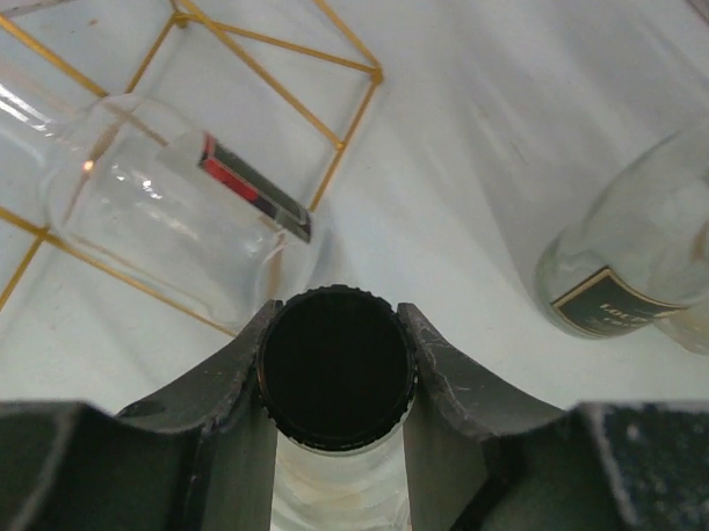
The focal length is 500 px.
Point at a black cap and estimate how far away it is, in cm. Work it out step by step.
Location: (338, 373)
Opposite edges: (316, 289), (356, 447)
Size in pixels = √((356 - 316)² + (447 - 289)²) = 163 px
True size ≈ 3.1 cm
Distance = focal length × true size / size in pixels = 500 × 3.1 / 163 = 9.5 cm
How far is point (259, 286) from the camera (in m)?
0.283
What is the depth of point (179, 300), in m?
0.266
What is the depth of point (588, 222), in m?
0.286
